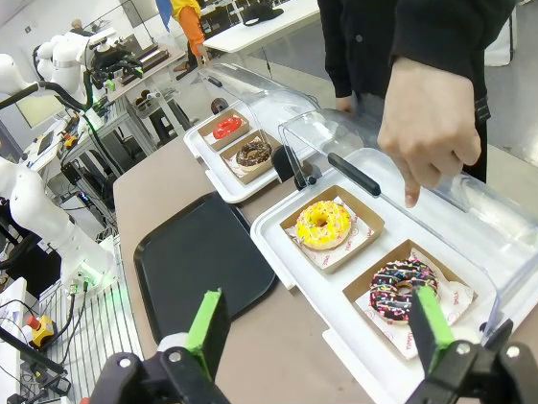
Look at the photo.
Q1. Judging by the image, how wide do you think the yellow donut is?
Options: 16.0 cm | 9.1 cm
A1. 9.1 cm

Q2. What's the spatial distance between the small brown cardboard dish seen at <363, 211> and the black tray seen at <203, 249>?
Options: 33.0 cm | 19.5 cm | 94.8 cm | 55.9 cm
A2. 33.0 cm

